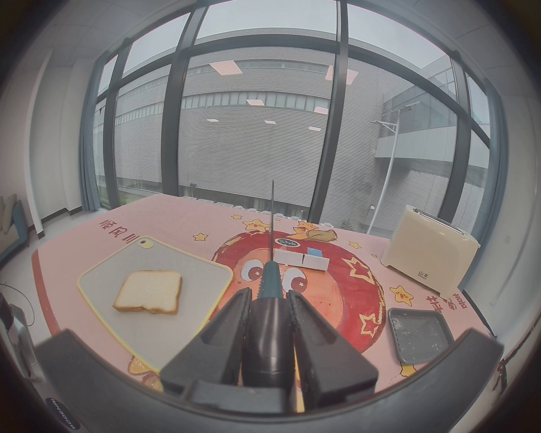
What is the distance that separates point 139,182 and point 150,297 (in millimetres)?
2125

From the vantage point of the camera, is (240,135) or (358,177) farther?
(240,135)

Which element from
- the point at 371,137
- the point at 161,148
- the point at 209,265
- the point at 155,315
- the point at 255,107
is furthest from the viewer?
the point at 161,148

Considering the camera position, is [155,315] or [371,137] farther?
[371,137]

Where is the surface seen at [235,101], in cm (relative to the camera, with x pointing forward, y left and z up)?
(103.7, 29.0, 98.2)

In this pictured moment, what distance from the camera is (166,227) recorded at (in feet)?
1.19

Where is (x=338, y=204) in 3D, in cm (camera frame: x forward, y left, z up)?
(113.5, -56.8, 9.8)

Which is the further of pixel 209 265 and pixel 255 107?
pixel 255 107

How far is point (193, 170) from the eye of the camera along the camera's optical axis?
133.4 cm

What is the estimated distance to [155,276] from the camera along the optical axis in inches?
7.90

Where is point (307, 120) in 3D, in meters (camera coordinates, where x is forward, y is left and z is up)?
(1.002, -0.301, 0.744)

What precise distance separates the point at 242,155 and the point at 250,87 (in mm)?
600

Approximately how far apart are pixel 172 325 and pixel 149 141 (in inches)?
77.92

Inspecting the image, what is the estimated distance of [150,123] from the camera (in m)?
1.21

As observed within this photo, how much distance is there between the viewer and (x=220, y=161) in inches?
49.51

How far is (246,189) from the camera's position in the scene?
1.30 m

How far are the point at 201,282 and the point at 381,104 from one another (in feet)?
4.99

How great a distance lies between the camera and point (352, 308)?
0.20 m

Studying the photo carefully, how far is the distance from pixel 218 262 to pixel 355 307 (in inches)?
10.51

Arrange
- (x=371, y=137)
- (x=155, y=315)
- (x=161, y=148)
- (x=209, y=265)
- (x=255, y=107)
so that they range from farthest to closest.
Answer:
(x=161, y=148), (x=255, y=107), (x=371, y=137), (x=209, y=265), (x=155, y=315)

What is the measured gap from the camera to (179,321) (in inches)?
5.94

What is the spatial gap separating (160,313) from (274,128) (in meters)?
1.26

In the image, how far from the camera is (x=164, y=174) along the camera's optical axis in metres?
1.27
